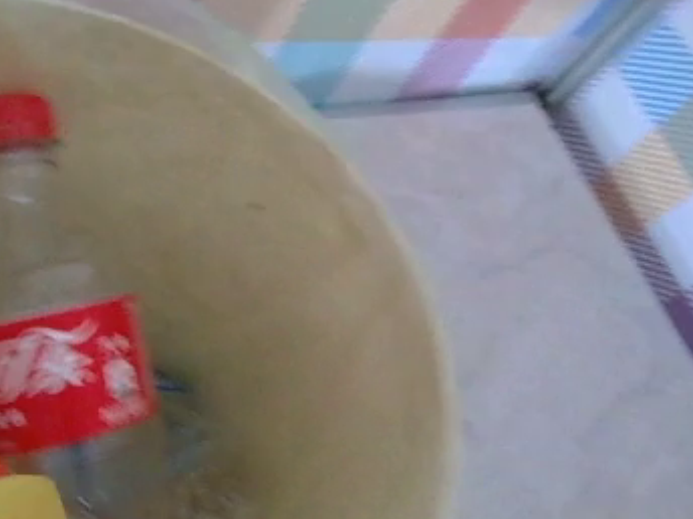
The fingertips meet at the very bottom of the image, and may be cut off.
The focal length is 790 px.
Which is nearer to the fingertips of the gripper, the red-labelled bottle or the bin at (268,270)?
red-labelled bottle
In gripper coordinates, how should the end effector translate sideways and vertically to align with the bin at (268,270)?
3.3 inches left, 4.0 inches down
